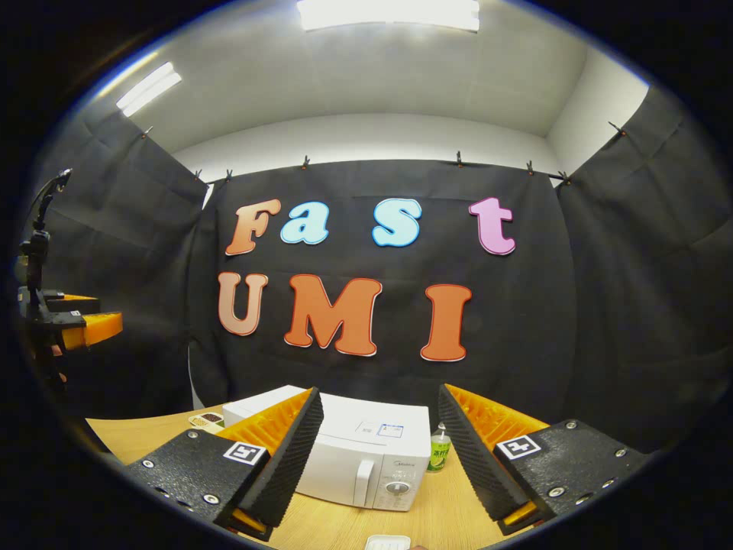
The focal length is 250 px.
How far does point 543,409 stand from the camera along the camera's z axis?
57.0cm

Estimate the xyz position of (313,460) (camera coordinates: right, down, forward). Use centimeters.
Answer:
(-10.2, 38.0, 30.8)

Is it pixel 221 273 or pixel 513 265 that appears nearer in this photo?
pixel 513 265

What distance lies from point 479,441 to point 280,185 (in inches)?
46.71

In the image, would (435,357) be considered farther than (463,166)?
No

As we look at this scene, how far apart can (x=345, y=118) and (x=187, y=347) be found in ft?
7.599

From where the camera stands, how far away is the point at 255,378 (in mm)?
816

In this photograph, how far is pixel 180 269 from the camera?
0.831 m

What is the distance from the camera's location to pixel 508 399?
2.090ft

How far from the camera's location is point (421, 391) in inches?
28.09

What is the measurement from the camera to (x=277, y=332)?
85.0cm

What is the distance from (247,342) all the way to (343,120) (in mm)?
2143

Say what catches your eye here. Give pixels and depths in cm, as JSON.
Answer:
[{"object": "white box-shaped microwave", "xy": [373, 458], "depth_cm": 29.1}]

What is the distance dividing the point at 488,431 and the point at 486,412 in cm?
1.7

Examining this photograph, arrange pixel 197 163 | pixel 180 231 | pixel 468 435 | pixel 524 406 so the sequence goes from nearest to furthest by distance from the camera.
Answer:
pixel 468 435 < pixel 524 406 < pixel 180 231 < pixel 197 163

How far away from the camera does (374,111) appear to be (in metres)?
1.793

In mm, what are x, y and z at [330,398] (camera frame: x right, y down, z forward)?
(-97, 369, 562)

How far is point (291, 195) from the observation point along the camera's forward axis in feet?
3.255
